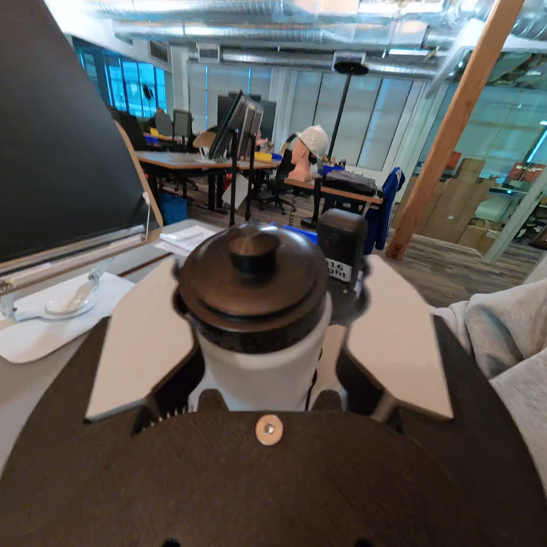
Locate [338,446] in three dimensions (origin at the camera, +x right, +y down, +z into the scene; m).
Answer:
(0.013, 0.036, 0.047)

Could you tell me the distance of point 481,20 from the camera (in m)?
2.620

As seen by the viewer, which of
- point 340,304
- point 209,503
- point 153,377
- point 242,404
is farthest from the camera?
point 340,304

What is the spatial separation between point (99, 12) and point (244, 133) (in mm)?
6452

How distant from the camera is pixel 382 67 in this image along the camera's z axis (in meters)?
4.998

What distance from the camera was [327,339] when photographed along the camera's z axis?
0.201 meters

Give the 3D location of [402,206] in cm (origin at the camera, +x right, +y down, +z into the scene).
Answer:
(209.0, -109.0, 371.2)

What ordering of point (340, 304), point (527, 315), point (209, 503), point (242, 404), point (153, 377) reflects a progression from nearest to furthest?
point (209, 503) < point (153, 377) < point (242, 404) < point (340, 304) < point (527, 315)

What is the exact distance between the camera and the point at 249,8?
3.787 m

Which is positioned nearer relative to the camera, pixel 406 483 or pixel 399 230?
pixel 406 483

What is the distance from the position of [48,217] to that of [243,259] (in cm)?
37.4

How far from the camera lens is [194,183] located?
454.7 centimetres

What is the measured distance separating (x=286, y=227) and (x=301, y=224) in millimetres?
2611

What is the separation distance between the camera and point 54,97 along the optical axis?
340mm

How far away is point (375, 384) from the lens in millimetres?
63

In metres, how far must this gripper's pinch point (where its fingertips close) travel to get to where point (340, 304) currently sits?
0.121

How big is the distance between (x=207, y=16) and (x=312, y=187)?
4946 mm

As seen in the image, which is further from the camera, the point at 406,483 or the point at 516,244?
the point at 516,244

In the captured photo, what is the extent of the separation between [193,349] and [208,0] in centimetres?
619.3

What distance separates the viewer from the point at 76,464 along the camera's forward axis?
0.158ft

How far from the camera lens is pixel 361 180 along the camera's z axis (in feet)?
5.716

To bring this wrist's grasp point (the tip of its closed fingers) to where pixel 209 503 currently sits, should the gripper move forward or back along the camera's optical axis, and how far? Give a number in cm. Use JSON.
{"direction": "back", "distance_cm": 10.4}

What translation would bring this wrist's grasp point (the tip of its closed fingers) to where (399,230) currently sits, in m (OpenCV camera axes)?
(1.495, -0.496, 2.581)

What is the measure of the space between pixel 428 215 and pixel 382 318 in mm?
4681

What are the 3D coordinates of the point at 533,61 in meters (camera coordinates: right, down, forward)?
(4.053, -3.299, 3.574)

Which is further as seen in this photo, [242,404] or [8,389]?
[8,389]

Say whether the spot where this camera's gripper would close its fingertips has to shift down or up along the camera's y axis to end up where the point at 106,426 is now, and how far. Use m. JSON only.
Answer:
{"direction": "down", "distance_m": 0.046}
